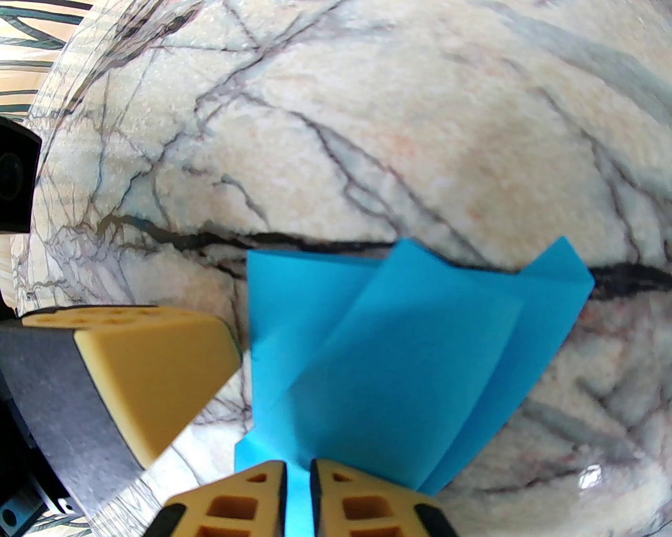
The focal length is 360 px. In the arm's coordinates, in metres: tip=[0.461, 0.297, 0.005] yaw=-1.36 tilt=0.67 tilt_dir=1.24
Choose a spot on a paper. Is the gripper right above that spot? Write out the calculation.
Paper: at (388, 368)
Going straight down, the gripper lands at: (312, 446)
Offset right in the image ≈ 0.021 m
Offset up in the image ≈ 0.031 m
Image right, in the arm's axes = (cos(yaw), sin(yaw)) = (cos(-1.36), sin(-1.36)) = (0.209, -0.978)
Image up, in the arm's axes = (-sin(yaw), cos(yaw)) = (0.978, 0.209)
Move = offset right · image right + offset up · image up = 0.021 · (0.209, -0.978) + 0.031 · (0.978, 0.209) = (0.035, -0.014) m
Target = tip + move = (0.461, 0.297) + (0.035, -0.014) = (0.496, 0.283) m
Distance to move = √(0.035² + (-0.014)²) = 0.038 m
Lined up (within 0.02 m)? 0.038 ≥ 0.02, so no
